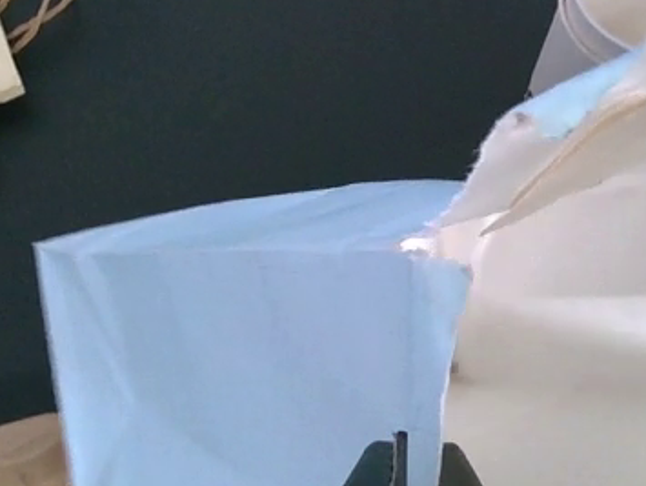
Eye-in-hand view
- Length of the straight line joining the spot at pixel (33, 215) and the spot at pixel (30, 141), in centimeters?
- I'd say 5.2 centimeters.
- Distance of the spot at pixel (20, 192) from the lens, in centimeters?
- Roughly 44.5 centimeters.
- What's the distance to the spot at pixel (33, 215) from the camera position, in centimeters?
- Approximately 44.0 centimeters.
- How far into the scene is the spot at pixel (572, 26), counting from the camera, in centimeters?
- I'd estimate 39.0 centimeters.
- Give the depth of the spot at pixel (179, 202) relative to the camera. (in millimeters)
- Roughly 450 millimeters.
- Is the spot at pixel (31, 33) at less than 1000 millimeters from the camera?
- yes
